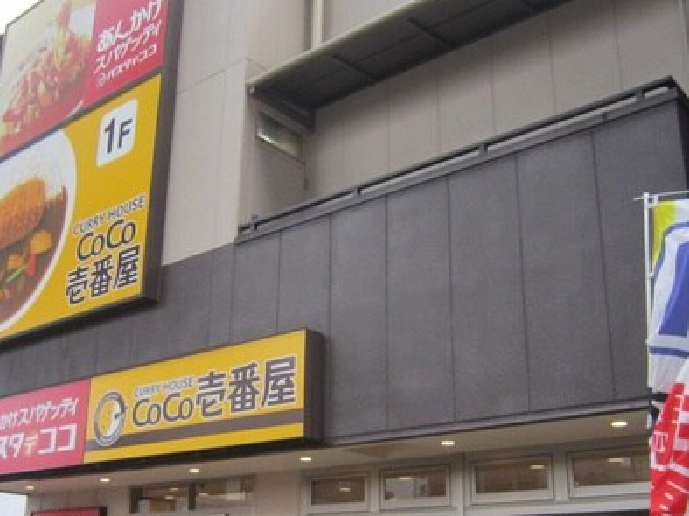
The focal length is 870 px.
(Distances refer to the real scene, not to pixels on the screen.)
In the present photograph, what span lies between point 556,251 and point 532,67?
3.52 meters

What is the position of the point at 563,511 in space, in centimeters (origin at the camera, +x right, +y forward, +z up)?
(205, 802, -237)

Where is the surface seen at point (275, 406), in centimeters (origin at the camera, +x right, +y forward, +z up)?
(-72, 897, -156)

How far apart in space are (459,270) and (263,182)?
3919 millimetres

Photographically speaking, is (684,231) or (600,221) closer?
(684,231)

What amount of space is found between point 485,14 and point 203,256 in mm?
4499

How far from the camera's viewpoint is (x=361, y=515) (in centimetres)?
951

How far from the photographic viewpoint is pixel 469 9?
10.5 metres

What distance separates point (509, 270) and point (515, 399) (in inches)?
46.7

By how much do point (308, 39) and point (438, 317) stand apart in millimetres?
5958

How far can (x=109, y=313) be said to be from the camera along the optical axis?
459 inches

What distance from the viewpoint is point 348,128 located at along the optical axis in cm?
1212

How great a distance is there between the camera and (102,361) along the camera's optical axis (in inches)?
452

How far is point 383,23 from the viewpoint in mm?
10541

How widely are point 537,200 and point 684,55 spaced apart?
98.6 inches

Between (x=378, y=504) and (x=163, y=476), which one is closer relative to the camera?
(x=378, y=504)

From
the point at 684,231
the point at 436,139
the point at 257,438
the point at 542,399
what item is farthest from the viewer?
the point at 436,139

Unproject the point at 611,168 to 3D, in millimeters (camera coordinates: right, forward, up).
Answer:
(2282, 7530, 758)

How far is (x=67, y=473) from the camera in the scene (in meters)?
11.4

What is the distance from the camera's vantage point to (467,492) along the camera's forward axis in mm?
8728

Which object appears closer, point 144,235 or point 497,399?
point 497,399

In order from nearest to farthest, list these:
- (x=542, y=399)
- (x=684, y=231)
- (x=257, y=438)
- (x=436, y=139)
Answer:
(x=684, y=231) < (x=542, y=399) < (x=257, y=438) < (x=436, y=139)

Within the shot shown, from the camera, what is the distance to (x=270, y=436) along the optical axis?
8.86 m
